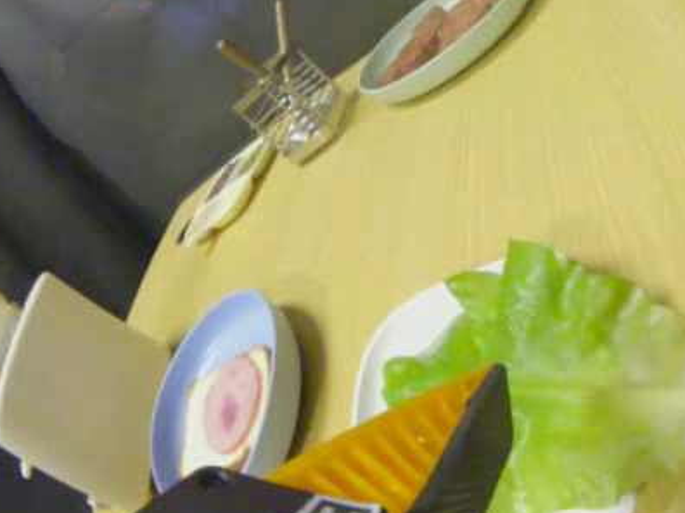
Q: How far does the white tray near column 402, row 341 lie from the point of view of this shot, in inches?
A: 11.4 inches
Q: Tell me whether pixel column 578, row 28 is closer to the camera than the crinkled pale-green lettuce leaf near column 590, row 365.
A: no
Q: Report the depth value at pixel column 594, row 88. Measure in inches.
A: 11.9 inches
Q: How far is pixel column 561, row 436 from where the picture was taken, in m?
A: 0.169 meters
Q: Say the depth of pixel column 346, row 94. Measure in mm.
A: 655 millimeters
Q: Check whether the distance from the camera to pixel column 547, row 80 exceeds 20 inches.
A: no
